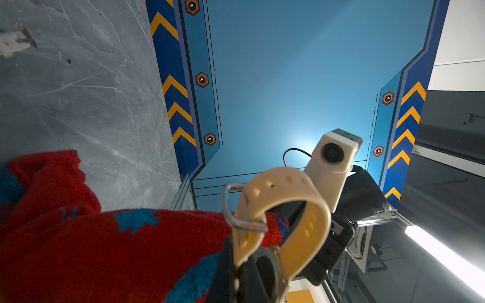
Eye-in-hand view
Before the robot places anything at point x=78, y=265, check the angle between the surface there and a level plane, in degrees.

roughly 83 degrees

